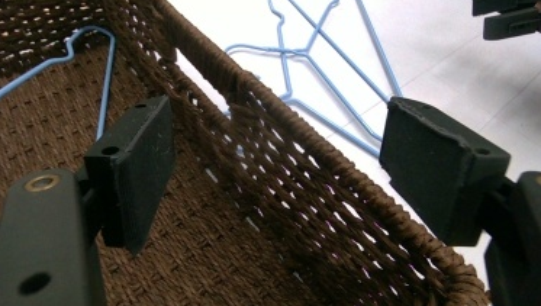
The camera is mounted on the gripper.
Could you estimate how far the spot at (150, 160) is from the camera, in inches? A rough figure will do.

It's roughly 3 in from the lens.

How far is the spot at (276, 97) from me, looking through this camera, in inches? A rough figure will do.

Its depth is about 7 in.

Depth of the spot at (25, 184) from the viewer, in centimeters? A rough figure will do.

It's about 7 cm away.

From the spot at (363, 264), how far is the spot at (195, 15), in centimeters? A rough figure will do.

Estimated: 36 cm.

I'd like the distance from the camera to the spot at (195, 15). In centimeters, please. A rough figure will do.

Around 40 cm.

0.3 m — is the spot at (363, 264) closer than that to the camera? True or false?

True.

